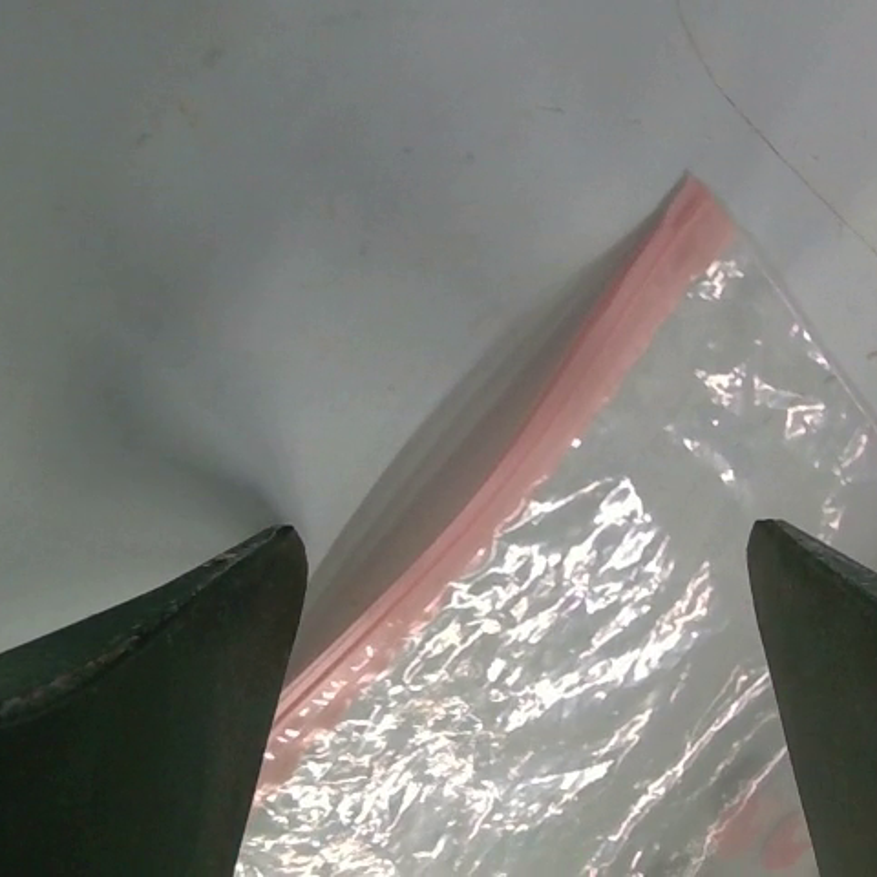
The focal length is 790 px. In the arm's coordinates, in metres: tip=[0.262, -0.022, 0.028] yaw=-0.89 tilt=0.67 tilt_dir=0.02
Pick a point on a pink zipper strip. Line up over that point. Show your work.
Pink zipper strip: at (682, 247)
Going straight down, the gripper lands at: (483, 502)
Offset right in the image ≈ 0.047 m
Offset up in the image ≈ 0.050 m
Image right, in the arm's axes = (cos(yaw), sin(yaw)) = (cos(-0.89), sin(-0.89)) = (0.629, -0.777)
Image up, in the arm's axes = (-sin(yaw), cos(yaw)) = (0.777, 0.629)
Move = offset right * image right + offset up * image up = 0.047 * (0.629, -0.777) + 0.050 * (0.777, 0.629) = (0.068, -0.005) m
Target = tip + move = (0.262, -0.022) + (0.068, -0.005) = (0.330, -0.027) m
Length of the move = sqrt(0.068^2 + (-0.005)^2) = 0.068 m
Already lined up (within 0.02 m)? 0.068 >= 0.02, so no
